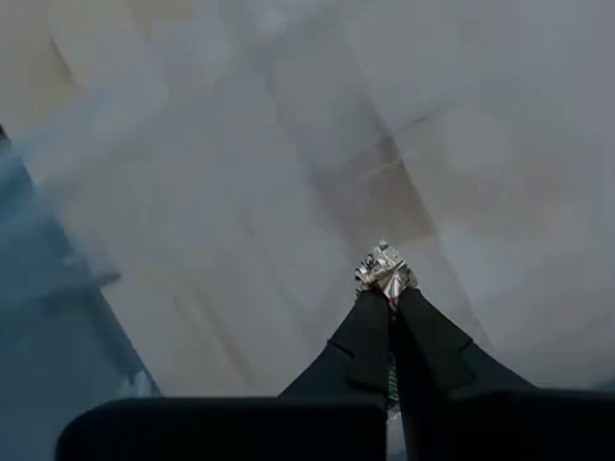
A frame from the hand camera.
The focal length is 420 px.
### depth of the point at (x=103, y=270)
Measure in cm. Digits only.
25.6

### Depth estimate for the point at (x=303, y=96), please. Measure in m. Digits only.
0.208

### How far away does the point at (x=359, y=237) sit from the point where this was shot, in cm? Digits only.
21.6

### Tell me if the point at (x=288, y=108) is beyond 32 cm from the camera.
nope

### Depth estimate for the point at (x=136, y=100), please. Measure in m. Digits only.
0.229

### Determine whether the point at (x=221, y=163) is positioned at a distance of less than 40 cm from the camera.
yep

